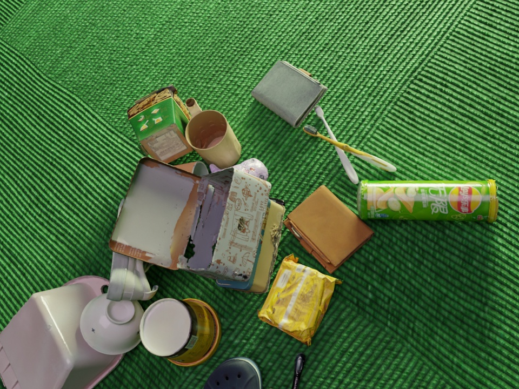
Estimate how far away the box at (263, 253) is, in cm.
88.3
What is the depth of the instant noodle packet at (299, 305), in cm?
85.1
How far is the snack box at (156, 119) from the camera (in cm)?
98.0
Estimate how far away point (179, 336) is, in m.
0.79
